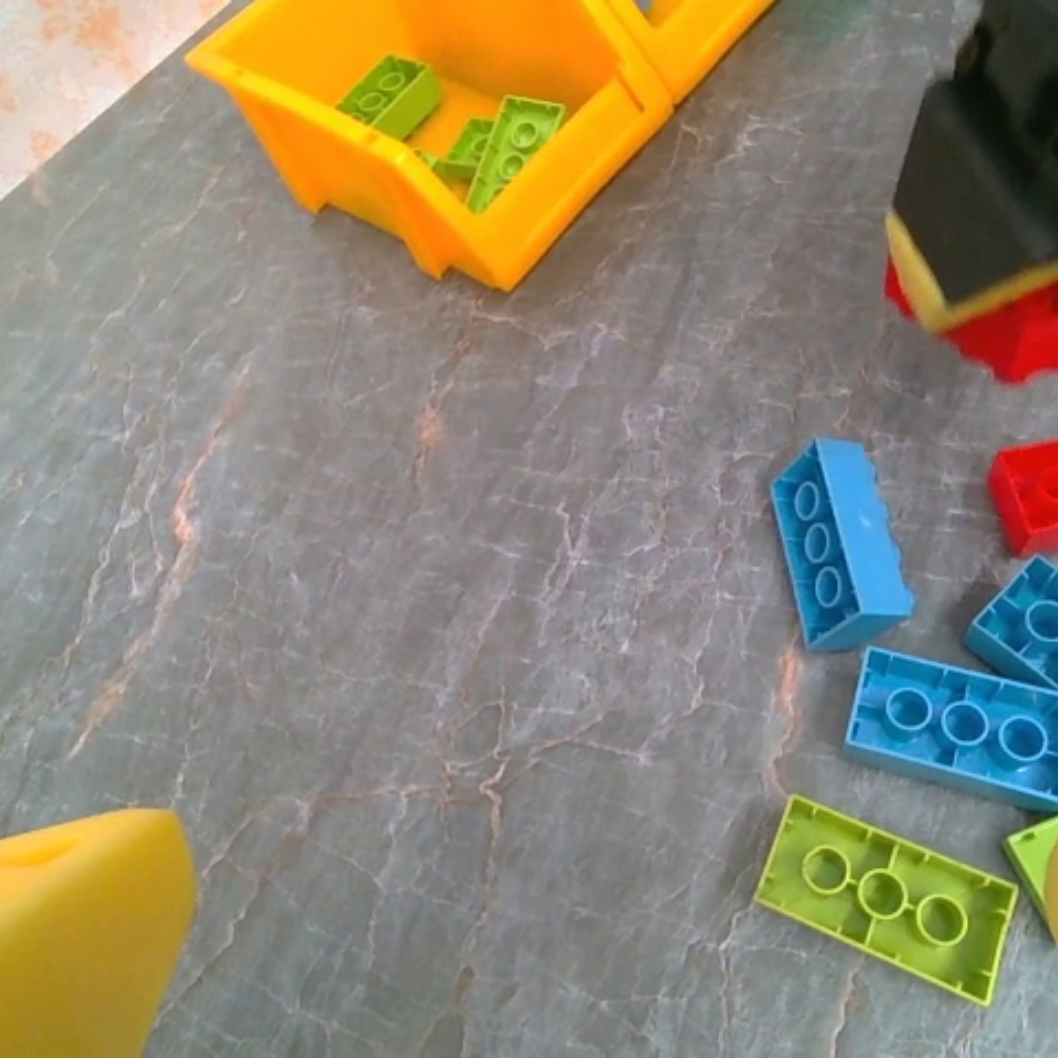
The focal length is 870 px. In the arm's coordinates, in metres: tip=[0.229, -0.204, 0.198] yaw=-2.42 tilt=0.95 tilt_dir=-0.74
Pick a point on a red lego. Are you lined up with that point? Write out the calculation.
Red lego: at (1041, 333)
Spot straight below the gripper: (721, 941)
Offset right in the image ≈ 0.108 m
Offset up in the image ≈ 0.157 m
Image right, in the arm's axes = (cos(yaw), sin(yaw)) = (cos(-2.42), sin(-2.42)) = (-0.751, -0.661)
Image up, in the arm's axes = (-sin(yaw), cos(yaw)) = (0.661, -0.751)
Move = offset right × image right + offset up × image up = 0.108 × (-0.751, -0.661) + 0.157 × (0.661, -0.751) = (0.023, -0.189) m
Target = tip + move = (0.229, -0.204) + (0.023, -0.189) = (0.252, -0.393) m
Length of the move = √(0.023² + (-0.189)²) = 0.190 m
Lined up (within 0.02 m)? 0.190 ≥ 0.02, so no
